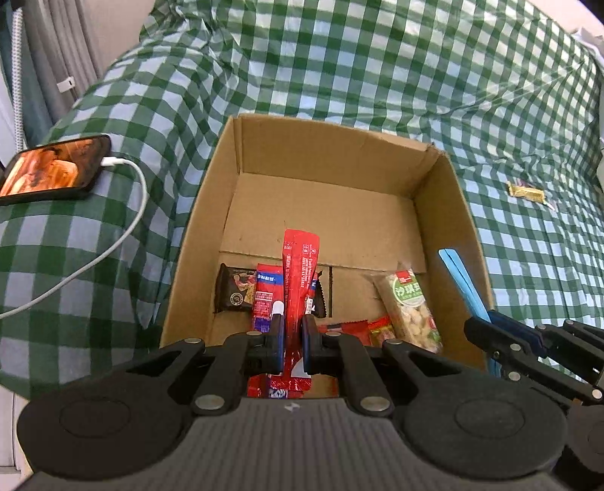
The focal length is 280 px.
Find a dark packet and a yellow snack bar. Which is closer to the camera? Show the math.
Dark packet: at (234, 289), depth ≈ 28.7 cm
Yellow snack bar: at (527, 193), depth ≈ 44.9 cm
Compare the depths: 28.7 < 44.9
Answer: dark packet
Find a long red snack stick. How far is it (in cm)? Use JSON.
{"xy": [300, 272], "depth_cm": 16.7}
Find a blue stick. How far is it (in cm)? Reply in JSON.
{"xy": [463, 283], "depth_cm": 16.9}
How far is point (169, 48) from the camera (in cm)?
35.2
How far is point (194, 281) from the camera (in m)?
0.24
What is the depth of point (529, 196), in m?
0.45
